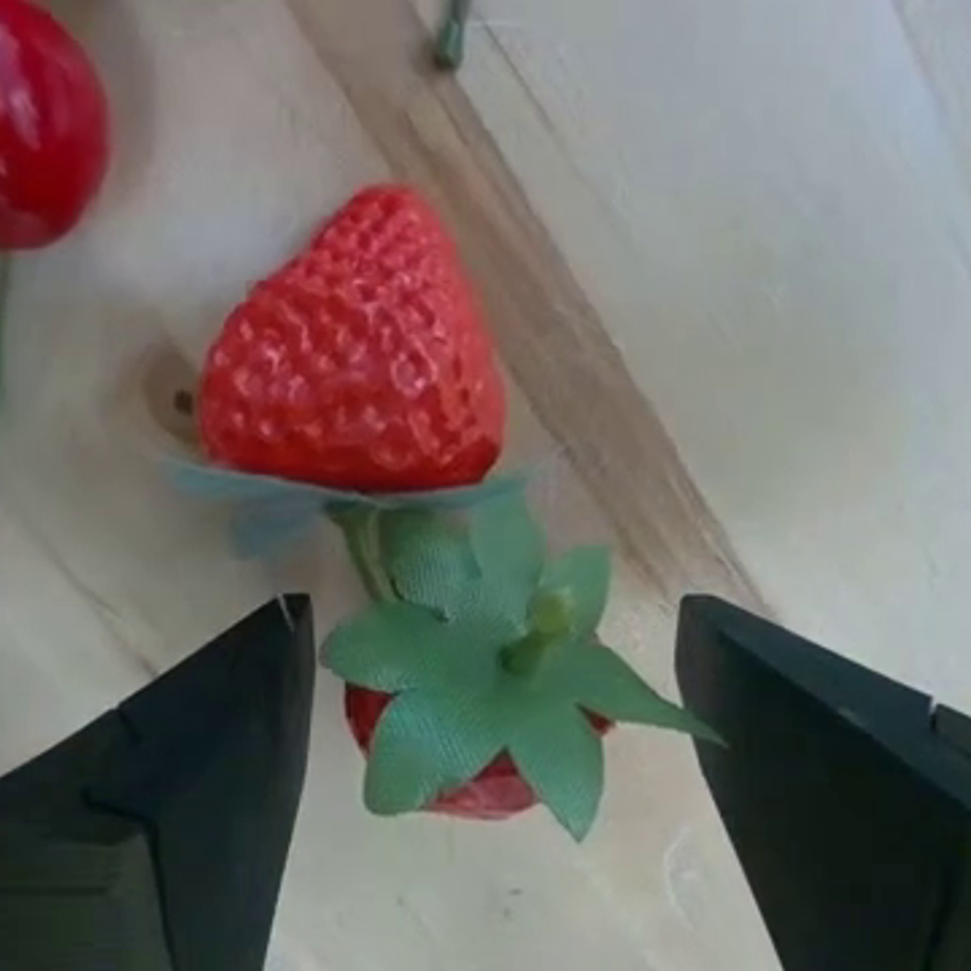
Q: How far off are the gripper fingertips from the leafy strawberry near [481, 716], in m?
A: 0.016 m
